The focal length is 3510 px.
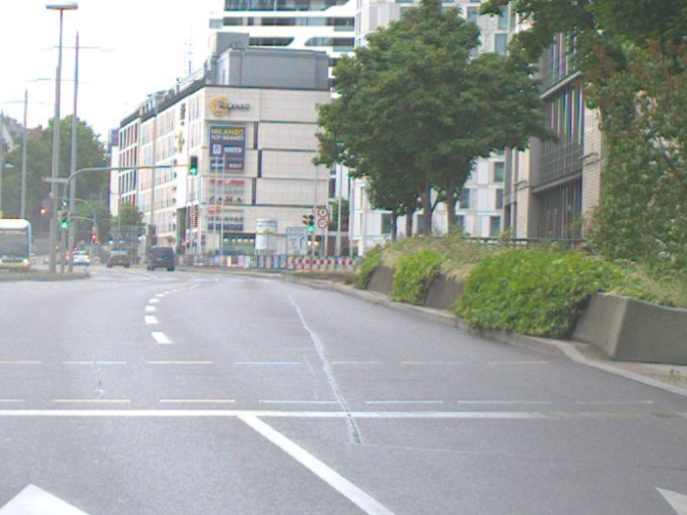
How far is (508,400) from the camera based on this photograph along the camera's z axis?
78.6ft

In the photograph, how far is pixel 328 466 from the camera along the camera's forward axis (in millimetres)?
18276

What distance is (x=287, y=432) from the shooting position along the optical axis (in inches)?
807

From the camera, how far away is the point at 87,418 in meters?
21.9

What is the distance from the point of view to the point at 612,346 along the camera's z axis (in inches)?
1179

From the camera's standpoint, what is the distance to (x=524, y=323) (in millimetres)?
34186

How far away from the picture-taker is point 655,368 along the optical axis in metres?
27.8

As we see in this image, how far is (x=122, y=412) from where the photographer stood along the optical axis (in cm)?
2229
